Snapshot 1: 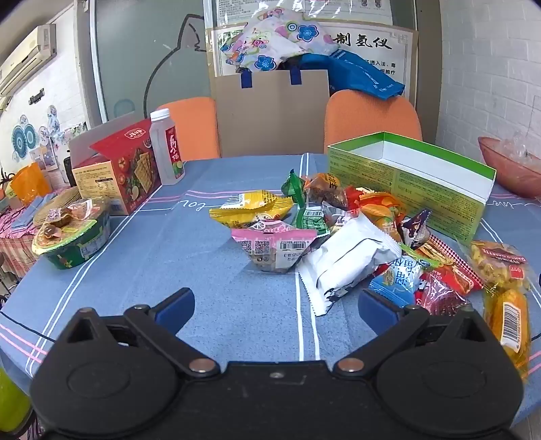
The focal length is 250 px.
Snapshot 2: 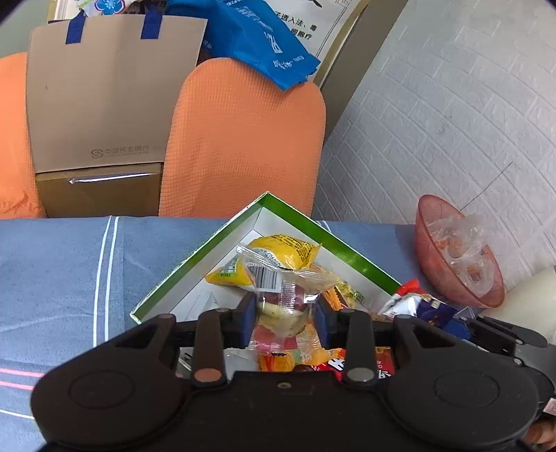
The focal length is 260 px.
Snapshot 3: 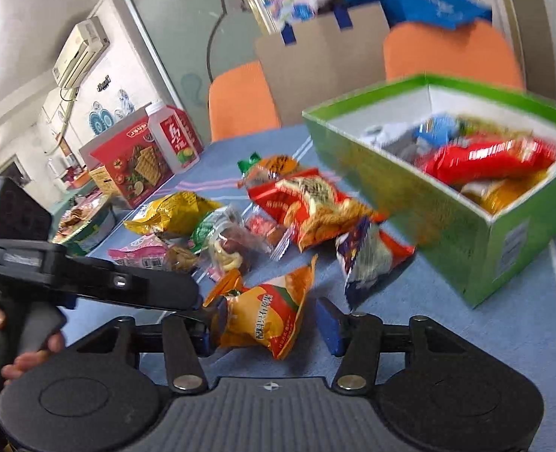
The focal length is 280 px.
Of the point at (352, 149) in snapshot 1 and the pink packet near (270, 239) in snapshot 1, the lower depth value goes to the pink packet near (270, 239) in snapshot 1.
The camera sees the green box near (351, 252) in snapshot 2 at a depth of 29.3 cm.
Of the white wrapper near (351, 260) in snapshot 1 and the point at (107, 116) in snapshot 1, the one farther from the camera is the point at (107, 116) in snapshot 1.
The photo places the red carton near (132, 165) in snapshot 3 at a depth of 46.4 cm.
